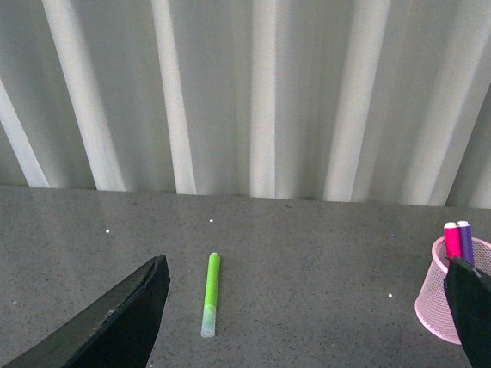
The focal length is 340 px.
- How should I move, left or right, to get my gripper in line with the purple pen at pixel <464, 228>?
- Right, no doubt.
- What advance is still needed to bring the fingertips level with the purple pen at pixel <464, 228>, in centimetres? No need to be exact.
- Roughly 23 cm ahead of the tips.
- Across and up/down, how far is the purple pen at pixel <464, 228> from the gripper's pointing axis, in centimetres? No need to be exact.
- Move 20 cm right and 15 cm down.
